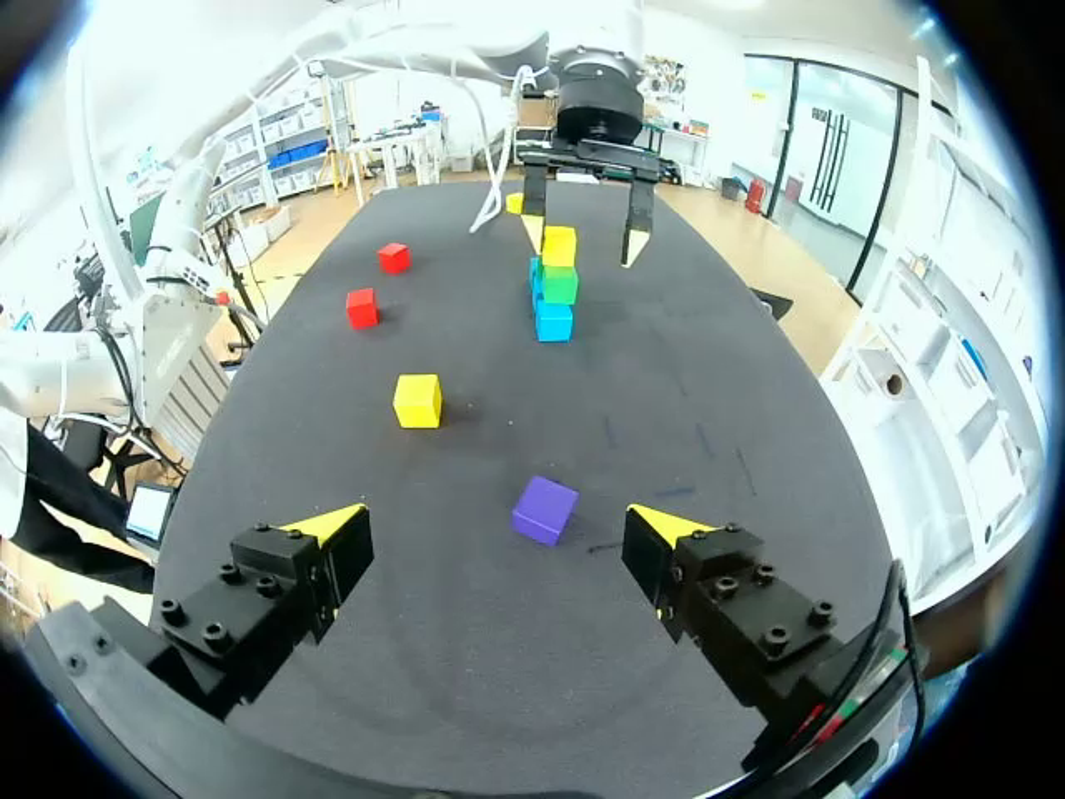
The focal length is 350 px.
Query: With respect to the red cube at (393, 257), what is the relative position of the end yellow cube at (420, 400) along the camera's left/right, up/down and forward/back axes? (in inches) Round it.
Result: right by 3 inches / down by 7 inches / back by 7 inches
Query: with the purple cube at (544, 506) as reference, is the blue cube at (553, 317) up or down in the image
Result: up
Query: From the camera's view, to reach the blue cube at (553, 317), which way must the red cube at (393, 257) travel horizontally?
Result: right
Query: Is the purple cube at (544, 506) over 3 inches across? Return a boolean.
Result: false
Query: How does the purple cube at (544, 506) compare with the blue cube at (553, 317) in distance from the camera? Answer closer or farther.
Result: closer
